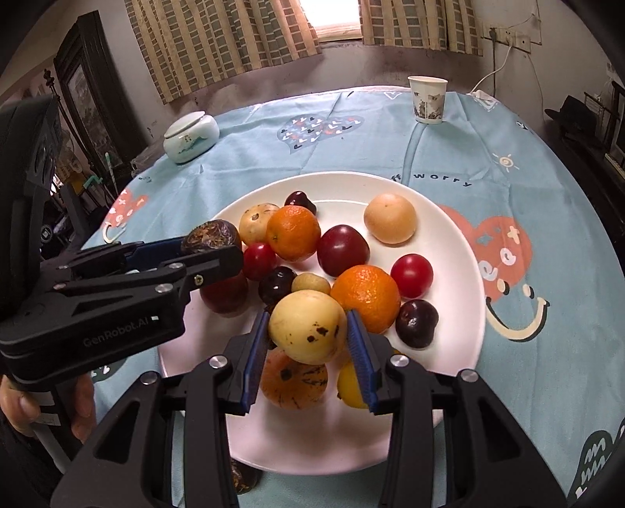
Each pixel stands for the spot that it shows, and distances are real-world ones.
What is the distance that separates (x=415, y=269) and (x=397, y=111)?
0.37m

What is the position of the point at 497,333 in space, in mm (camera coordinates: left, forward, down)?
(-142, 133, 59)

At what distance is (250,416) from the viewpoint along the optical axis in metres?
0.14

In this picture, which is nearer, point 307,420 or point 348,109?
point 307,420

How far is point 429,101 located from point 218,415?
0.46 meters

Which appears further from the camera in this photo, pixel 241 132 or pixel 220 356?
pixel 241 132

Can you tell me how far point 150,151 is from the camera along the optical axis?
2.770 feet

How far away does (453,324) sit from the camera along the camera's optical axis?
13.5cm

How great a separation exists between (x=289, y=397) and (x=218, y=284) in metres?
0.10

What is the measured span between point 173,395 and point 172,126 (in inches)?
22.85

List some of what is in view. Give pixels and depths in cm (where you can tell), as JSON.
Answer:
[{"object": "dark fruit", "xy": [242, 475]}, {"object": "white plate", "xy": [449, 260], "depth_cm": 16.1}, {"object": "paper cup", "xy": [428, 100], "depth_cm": 30.6}, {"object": "white lidded ceramic jar", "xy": [190, 137], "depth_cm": 41.6}, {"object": "dark purple mangosteen", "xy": [211, 237], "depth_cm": 15.0}]

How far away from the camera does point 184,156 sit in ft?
1.45

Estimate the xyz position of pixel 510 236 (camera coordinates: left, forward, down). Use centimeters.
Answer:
(-19.9, 17.5, -1.9)

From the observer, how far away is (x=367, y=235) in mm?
210

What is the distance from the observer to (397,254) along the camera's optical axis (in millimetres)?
191

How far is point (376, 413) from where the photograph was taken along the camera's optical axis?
62 mm

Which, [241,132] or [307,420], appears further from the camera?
[241,132]

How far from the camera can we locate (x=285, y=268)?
183 mm
